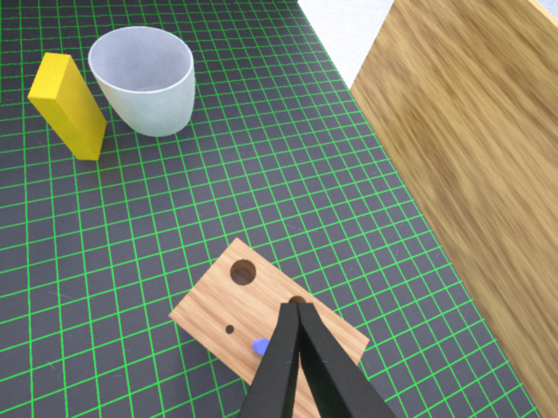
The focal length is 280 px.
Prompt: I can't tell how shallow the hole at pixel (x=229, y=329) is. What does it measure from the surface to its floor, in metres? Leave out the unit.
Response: 0.01

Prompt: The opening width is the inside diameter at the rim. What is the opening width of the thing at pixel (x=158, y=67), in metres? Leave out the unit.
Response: 0.10

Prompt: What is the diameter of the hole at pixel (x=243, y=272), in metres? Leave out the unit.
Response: 0.02

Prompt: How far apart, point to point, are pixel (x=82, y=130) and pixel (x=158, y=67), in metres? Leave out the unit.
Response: 0.13

